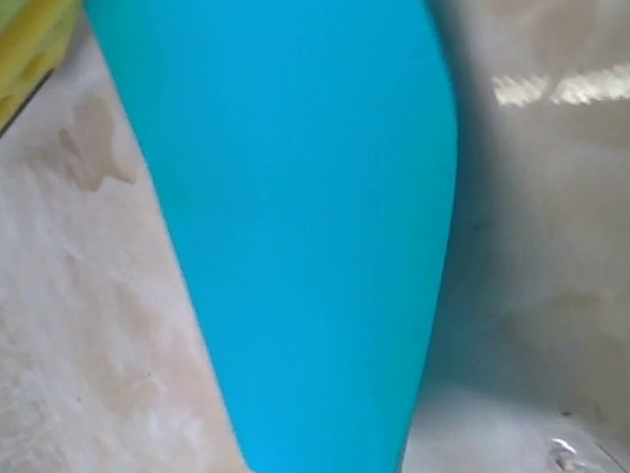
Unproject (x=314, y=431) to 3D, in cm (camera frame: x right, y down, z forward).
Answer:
(0.0, 4.2, 13.4)

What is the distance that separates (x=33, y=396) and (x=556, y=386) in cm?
29.4

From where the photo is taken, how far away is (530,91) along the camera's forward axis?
0.085 meters

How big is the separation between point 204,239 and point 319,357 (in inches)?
1.57

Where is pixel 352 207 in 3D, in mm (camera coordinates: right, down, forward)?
(7, -5, 108)

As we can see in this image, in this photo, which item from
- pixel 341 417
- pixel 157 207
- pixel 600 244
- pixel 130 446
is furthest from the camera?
pixel 130 446

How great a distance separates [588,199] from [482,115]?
0.066ft

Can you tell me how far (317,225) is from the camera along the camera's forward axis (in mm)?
116

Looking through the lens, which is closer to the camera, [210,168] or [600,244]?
[600,244]

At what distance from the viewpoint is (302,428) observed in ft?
0.451

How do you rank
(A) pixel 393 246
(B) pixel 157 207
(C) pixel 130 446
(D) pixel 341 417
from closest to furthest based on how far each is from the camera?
(A) pixel 393 246
(D) pixel 341 417
(B) pixel 157 207
(C) pixel 130 446

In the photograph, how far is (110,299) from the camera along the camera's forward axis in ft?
0.711

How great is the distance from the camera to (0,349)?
1.128 ft

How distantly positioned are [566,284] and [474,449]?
3.8 centimetres

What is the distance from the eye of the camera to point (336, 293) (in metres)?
0.117

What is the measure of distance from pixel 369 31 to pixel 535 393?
61 mm

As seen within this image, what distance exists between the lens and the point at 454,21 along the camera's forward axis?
0.298 feet

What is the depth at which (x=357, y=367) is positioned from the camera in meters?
0.118

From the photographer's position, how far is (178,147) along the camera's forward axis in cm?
14.3

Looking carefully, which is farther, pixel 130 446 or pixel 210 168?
pixel 130 446

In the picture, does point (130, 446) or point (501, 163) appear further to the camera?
point (130, 446)

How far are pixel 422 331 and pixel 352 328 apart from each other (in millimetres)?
15

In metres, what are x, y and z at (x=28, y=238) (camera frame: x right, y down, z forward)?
(-0.110, 0.001, 0.261)
